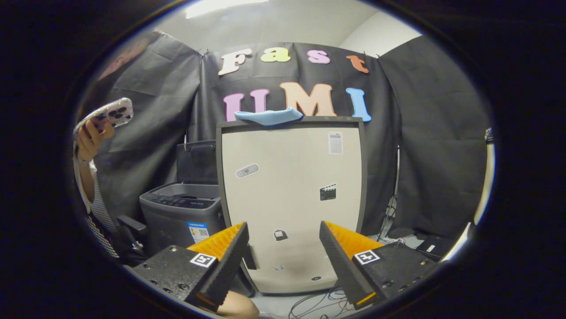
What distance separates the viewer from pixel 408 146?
0.736 m

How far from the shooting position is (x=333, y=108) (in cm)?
79.7

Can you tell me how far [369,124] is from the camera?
805 millimetres

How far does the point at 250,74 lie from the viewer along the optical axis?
30.99 inches

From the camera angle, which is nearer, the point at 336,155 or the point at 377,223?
the point at 336,155

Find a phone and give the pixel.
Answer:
[110,113]

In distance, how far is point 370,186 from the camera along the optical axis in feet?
2.685

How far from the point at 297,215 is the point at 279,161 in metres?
0.137

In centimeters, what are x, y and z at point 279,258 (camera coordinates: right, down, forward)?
(-1.6, 26.9, 29.6)

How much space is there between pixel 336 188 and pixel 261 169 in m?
0.166

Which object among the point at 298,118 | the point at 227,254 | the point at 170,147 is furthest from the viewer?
the point at 170,147

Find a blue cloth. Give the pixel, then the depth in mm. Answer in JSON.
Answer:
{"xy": [269, 116], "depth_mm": 257}

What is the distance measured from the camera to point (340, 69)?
78.6 cm

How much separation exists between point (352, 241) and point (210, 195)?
54.9cm

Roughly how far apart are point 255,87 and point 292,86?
0.784 ft

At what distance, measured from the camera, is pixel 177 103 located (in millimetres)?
674

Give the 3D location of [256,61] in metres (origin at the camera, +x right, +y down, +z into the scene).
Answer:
(-0.215, -0.871, 0.779)

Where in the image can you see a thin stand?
(391, 208)

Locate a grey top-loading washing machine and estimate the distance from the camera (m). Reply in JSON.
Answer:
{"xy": [181, 208], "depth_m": 0.280}

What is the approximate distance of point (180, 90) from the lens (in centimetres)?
65.5

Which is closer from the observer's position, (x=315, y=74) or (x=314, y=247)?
(x=314, y=247)

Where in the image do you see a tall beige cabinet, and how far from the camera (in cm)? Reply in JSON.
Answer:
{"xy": [292, 177], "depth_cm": 29.1}
